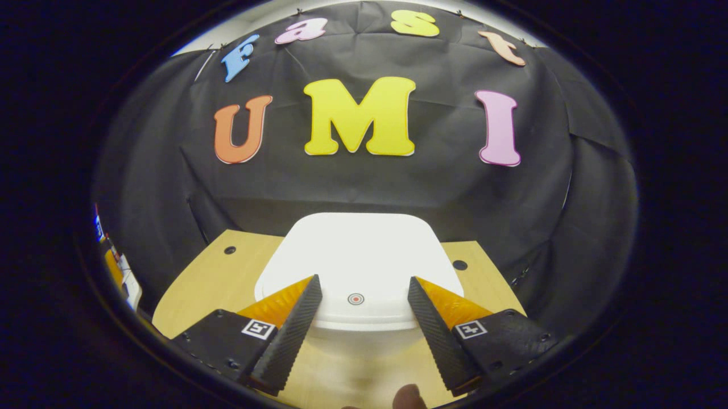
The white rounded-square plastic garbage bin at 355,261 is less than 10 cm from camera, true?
nope

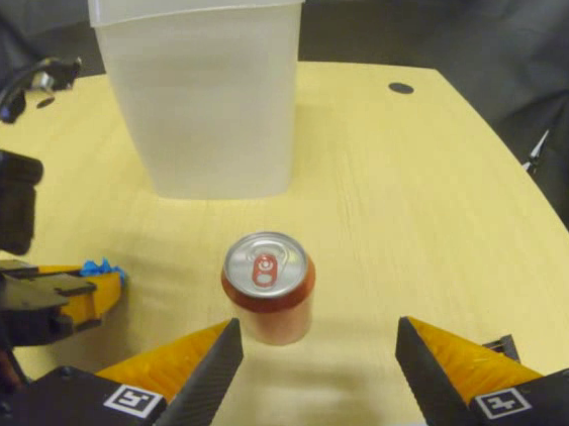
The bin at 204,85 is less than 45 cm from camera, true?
yep

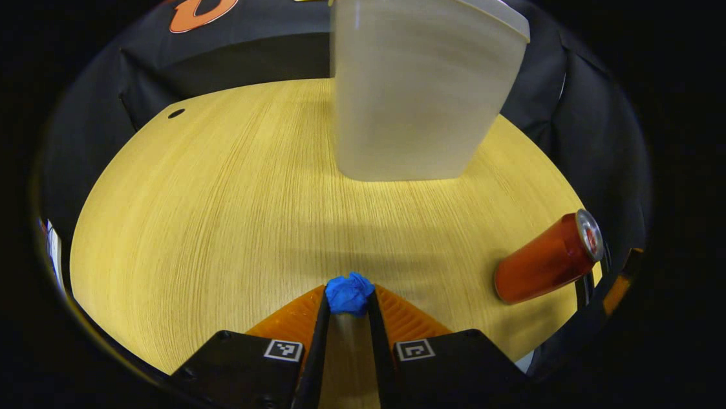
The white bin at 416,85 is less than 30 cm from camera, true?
yep

